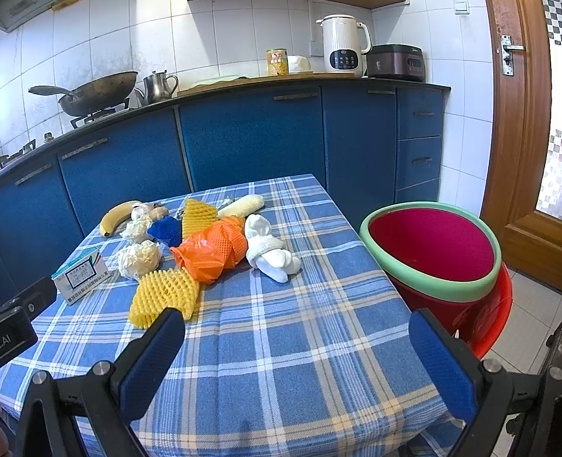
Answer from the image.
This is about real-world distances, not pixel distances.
Could you work out the distance between the spot at x=303, y=423 and the spot at x=326, y=10?
167.0 centimeters
camera to the spot at x=145, y=315 distance pls
24.5 centimeters
Out of the spot at x=325, y=85 and the spot at x=303, y=423, which is closer in?
the spot at x=303, y=423
